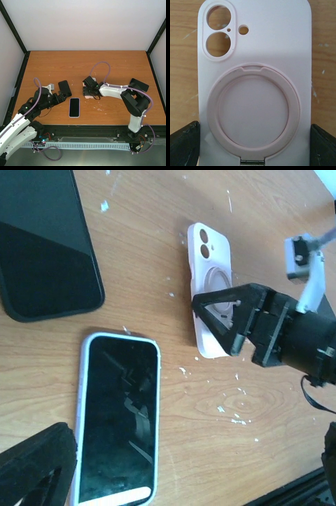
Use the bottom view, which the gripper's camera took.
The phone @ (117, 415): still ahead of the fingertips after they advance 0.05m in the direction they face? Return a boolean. true
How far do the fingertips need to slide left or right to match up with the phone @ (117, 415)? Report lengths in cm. 7.0cm to the left.
